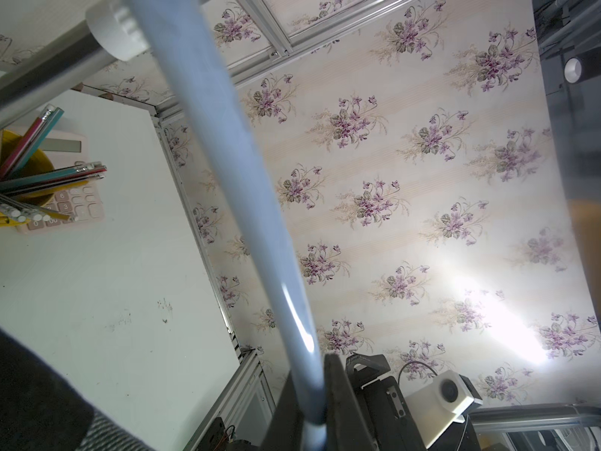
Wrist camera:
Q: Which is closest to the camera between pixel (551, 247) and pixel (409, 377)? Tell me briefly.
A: Should be pixel (551, 247).
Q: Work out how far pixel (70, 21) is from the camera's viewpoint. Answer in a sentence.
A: It's 16.5 inches away.
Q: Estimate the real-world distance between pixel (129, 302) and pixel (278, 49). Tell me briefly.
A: 24.0 inches or so.
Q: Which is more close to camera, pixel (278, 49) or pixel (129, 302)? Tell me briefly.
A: Should be pixel (129, 302).
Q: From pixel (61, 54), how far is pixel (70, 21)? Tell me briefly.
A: Approximately 14.8 inches.
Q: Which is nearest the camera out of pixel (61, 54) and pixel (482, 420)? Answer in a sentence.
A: That would be pixel (61, 54).
